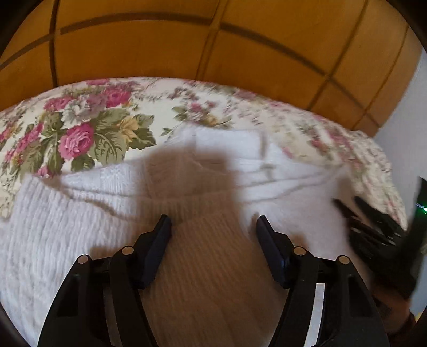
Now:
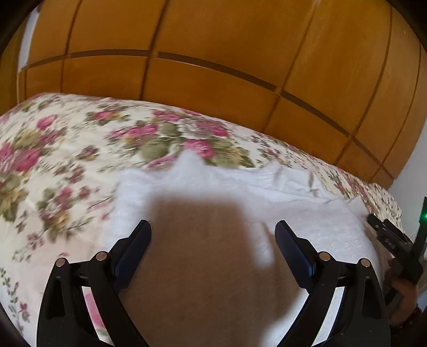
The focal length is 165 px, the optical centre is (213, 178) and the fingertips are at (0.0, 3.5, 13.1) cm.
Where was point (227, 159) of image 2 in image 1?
[110, 145]
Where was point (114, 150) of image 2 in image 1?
[4, 180]
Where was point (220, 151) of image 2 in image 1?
[104, 132]
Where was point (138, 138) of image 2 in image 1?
[22, 152]
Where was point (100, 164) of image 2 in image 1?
out of view
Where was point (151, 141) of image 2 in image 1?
[31, 152]
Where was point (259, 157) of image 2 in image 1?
[170, 122]
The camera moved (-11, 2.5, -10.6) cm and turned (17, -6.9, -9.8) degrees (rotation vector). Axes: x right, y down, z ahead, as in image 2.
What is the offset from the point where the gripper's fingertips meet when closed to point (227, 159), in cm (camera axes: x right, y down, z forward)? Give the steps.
Match in image 1: (110, 145)
Lens distortion: too large to triangulate
Depth ~ 27.2 cm
Right of the camera = (x - centre x) * depth / focal length = (227 - 213) * 27.2 / 165 = 2.3 cm
Down from the camera = (y - centre y) * depth / focal length = (159 - 178) * 27.2 / 165 = -3.1 cm
From the fingertips = (right, down, depth) - fingertips = (2.3, -3.1, 27.2) - (0.0, 3.5, 13.1) = (2.3, -6.6, 14.1) cm
Between the fingers? no
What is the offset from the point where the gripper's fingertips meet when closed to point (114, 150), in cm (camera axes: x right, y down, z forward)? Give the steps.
Match in image 1: (4, 180)
Lens distortion: too large to triangulate
Depth ~ 20.8 cm
Right of the camera ~ -14.5 cm
Down from the camera ~ -4.2 cm
From the fingertips = (right, down, depth) - fingertips = (-14.5, -4.2, 20.8) - (0.0, 3.5, 13.1) = (-14.5, -7.7, 7.7) cm
Between the fingers? no
